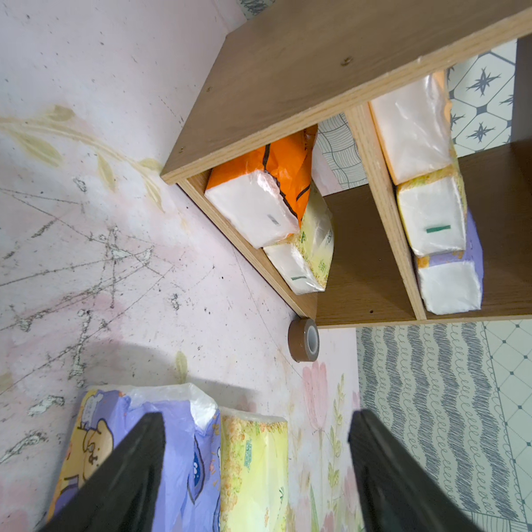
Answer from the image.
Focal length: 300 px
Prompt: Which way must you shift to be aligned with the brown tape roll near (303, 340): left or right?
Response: That's right.

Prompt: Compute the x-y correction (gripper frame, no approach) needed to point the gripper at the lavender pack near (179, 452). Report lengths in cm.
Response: In the end effector's frame, pointing the fingers straight at the lavender pack near (179, 452) calls for a shift of 5 centimeters left and 9 centimeters down.

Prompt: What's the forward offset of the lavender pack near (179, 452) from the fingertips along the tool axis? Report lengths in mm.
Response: About 51 millimeters, forward only.

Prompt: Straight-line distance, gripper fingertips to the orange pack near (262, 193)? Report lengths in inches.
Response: roughly 8 inches

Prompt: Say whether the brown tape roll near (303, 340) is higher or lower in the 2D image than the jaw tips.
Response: The brown tape roll near (303, 340) is higher in the 2D image.

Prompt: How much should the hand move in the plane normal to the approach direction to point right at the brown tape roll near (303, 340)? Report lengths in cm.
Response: The in-plane displacement from the gripper axis to the brown tape roll near (303, 340) amounts to 6 centimeters right and 19 centimeters down.

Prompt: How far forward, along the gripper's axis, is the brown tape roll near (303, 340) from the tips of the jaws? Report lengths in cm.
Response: Estimated 26 centimeters.

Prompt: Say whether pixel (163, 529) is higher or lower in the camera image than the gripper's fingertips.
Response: Pixel (163, 529) is lower in the camera image.

